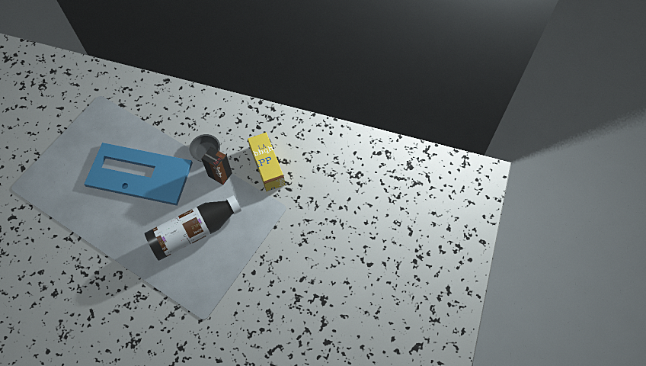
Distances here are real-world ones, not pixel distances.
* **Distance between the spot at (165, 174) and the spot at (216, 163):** 0.12 metres
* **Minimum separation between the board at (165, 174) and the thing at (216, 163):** 0.04 metres
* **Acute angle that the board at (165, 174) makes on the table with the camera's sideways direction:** 13°
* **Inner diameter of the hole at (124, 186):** 0.01 metres
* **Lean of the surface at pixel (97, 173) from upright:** 90°
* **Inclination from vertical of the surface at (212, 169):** 1°
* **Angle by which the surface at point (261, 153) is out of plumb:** 90°
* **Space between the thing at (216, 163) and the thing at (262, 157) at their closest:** 0.04 metres
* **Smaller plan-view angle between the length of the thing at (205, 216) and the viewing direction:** 61°
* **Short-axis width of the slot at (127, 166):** 0.02 metres
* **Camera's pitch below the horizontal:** 64°
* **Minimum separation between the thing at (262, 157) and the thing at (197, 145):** 0.05 metres
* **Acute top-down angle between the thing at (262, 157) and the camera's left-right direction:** 69°
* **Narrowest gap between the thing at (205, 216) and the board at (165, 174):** 0.04 metres
